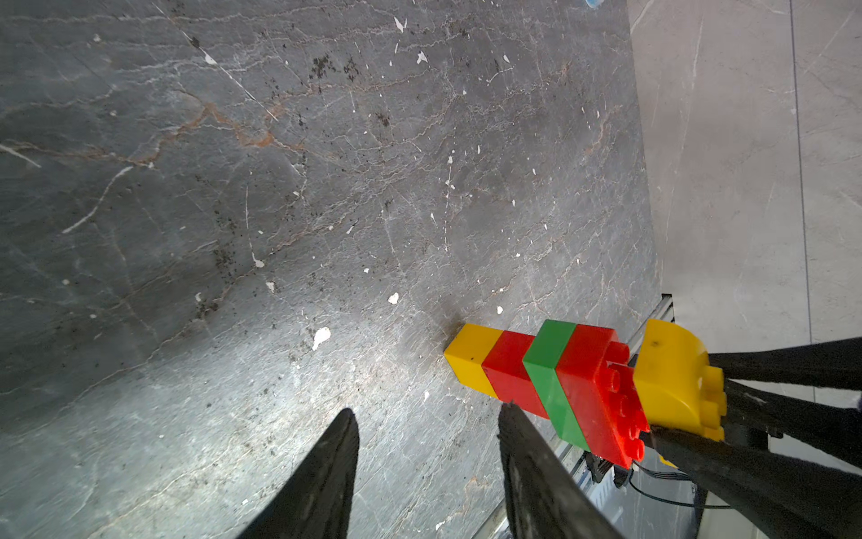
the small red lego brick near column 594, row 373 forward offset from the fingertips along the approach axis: 39 millimetres.
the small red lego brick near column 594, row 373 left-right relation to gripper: Right.
